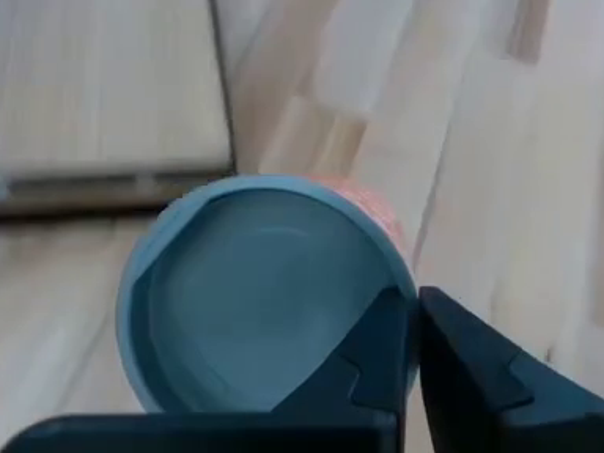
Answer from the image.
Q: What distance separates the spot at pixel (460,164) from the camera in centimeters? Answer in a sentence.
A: Looking through the camera, the spot at pixel (460,164) is about 27 centimeters away.
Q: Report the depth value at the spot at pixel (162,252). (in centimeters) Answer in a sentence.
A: Measured from the camera, the spot at pixel (162,252) is 12 centimeters away.
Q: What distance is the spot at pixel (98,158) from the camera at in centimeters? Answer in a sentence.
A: The range from the camera to the spot at pixel (98,158) is 22 centimeters.
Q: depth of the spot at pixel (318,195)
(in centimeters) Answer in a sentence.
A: Along the camera's viewing axis, the spot at pixel (318,195) is 11 centimeters out.
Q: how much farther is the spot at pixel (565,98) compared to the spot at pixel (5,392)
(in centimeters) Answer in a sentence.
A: Subtracting the depth of the spot at pixel (5,392) from that of the spot at pixel (565,98) gives 7 centimeters.
